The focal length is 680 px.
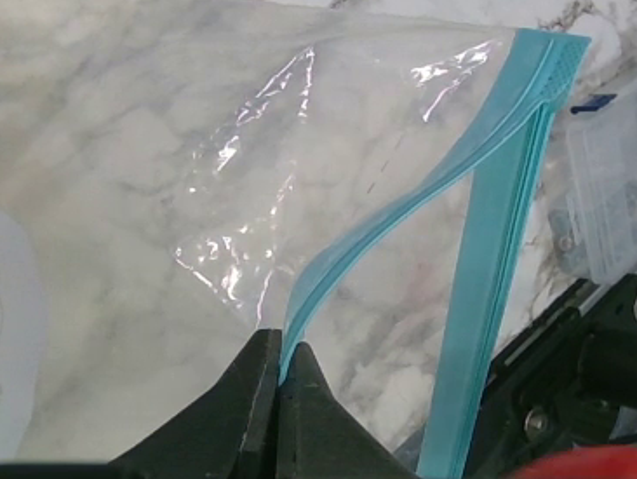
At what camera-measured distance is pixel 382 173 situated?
433 mm

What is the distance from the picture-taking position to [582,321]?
58.3 cm

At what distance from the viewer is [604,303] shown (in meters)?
0.605

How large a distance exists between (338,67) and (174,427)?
342 millimetres

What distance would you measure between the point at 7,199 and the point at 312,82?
18.0 cm

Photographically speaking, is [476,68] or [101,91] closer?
[101,91]

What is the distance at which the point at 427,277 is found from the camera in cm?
47.0

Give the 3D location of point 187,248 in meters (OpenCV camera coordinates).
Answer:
(-0.068, 0.005, 0.353)

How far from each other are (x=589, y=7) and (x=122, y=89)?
41.1 cm

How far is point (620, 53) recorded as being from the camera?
60.0 cm

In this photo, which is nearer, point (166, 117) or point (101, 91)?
point (101, 91)

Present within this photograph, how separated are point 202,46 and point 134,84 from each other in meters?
0.043

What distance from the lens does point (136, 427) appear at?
34.3cm

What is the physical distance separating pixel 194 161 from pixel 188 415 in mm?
269

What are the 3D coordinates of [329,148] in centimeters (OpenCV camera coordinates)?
(0.6, -5.3, 40.8)

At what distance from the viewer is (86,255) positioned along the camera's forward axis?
0.320 m

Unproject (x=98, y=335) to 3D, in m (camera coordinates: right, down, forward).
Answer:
(-0.107, 0.047, 0.327)

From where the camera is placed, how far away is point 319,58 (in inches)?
15.64

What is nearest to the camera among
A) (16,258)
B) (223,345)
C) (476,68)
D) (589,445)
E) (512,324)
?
(16,258)

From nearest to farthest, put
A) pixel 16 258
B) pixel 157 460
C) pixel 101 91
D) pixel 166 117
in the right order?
1. pixel 157 460
2. pixel 16 258
3. pixel 101 91
4. pixel 166 117

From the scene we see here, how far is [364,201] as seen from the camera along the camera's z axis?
427 millimetres

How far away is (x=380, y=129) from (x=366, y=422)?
189mm

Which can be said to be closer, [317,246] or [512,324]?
[317,246]
